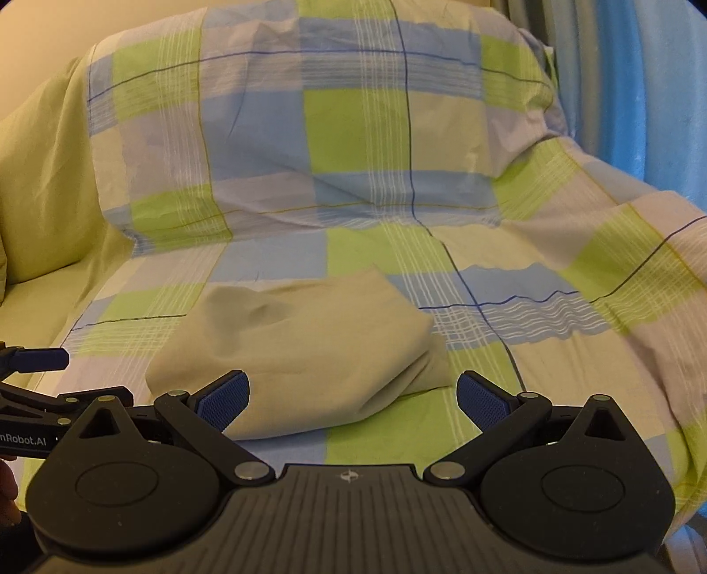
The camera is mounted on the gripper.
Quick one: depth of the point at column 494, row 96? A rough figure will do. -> ~47 centimetres
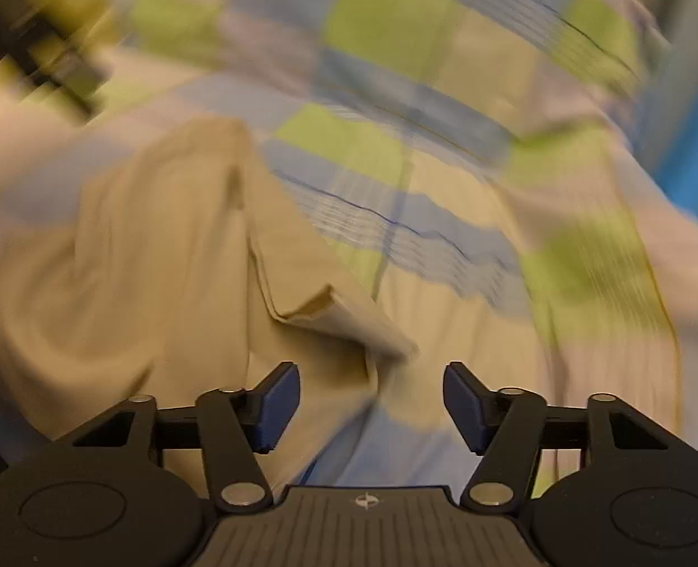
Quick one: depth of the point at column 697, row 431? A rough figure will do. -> ~17 centimetres
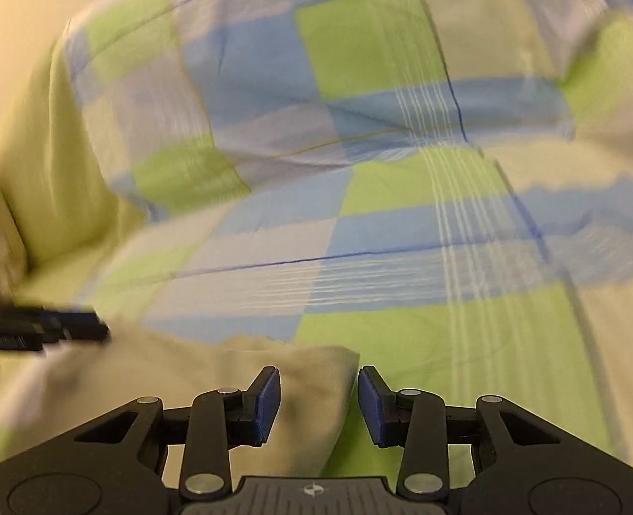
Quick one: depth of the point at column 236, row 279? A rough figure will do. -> ~32 centimetres
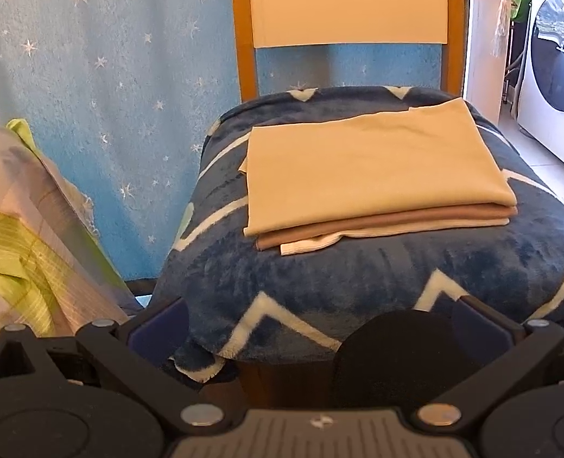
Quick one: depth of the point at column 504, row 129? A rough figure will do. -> ~167 centimetres
